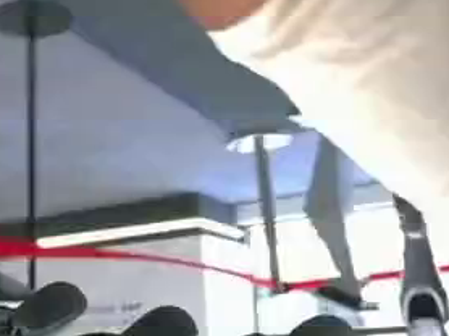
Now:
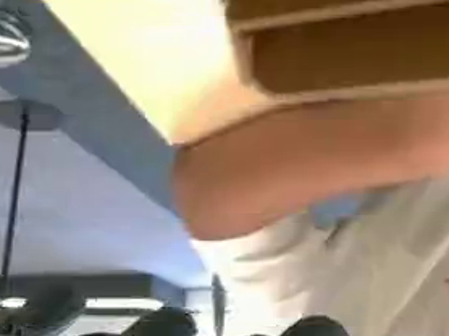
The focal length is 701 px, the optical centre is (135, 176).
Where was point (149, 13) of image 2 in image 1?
out of view
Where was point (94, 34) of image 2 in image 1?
out of view
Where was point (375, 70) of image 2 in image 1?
out of view
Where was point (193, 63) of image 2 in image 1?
out of view
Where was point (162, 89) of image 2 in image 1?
out of view
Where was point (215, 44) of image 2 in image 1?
out of view
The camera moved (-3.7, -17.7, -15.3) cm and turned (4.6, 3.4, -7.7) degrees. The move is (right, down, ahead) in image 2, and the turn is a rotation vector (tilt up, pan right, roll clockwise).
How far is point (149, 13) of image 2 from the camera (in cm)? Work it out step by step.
In image 1: out of view, so can't triangulate
Depth by eye: about 45.1 cm
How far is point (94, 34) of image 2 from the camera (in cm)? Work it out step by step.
In image 1: out of view, so can't triangulate
Depth by eye: about 47.7 cm
